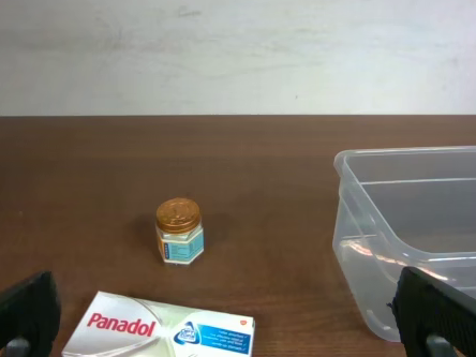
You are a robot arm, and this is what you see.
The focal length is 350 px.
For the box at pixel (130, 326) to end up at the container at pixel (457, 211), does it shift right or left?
right
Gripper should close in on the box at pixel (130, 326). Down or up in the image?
down
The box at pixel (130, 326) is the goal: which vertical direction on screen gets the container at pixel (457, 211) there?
down
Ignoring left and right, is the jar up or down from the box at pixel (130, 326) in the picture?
up
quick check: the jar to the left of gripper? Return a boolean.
true
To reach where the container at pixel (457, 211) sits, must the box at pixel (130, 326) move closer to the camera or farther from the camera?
farther
